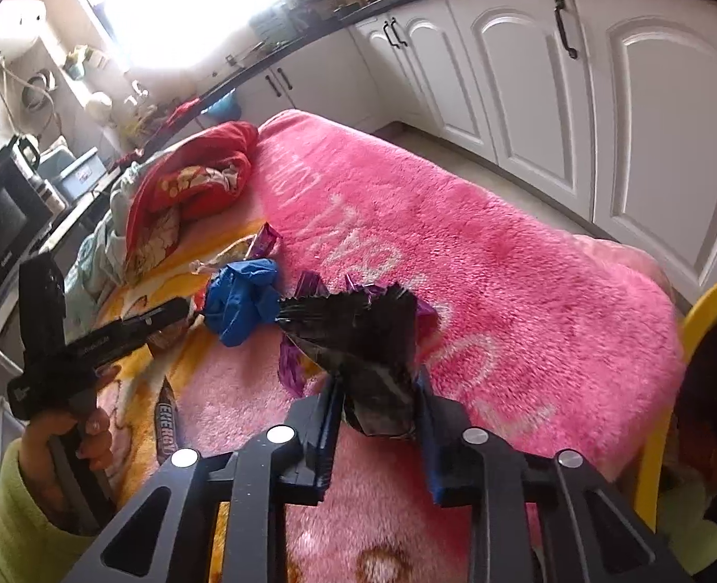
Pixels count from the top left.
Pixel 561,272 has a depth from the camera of one hundred thirty-seven millimetres.
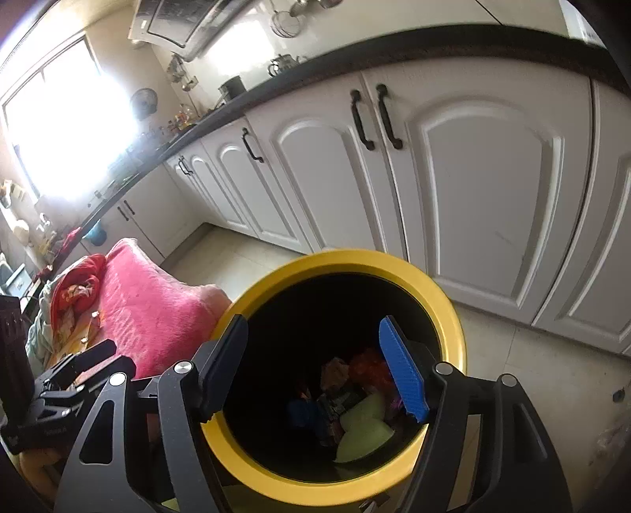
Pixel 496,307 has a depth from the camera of four hundred ninety-five millimetres.
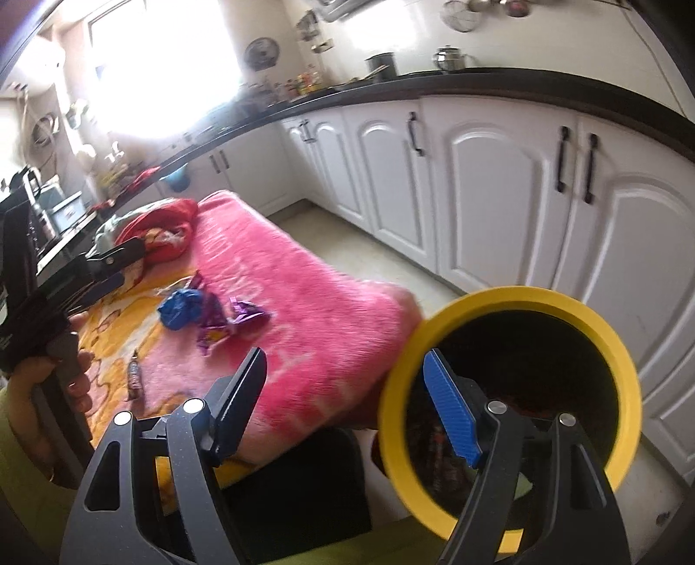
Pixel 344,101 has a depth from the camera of seven hundred sixty-nine millimetres.
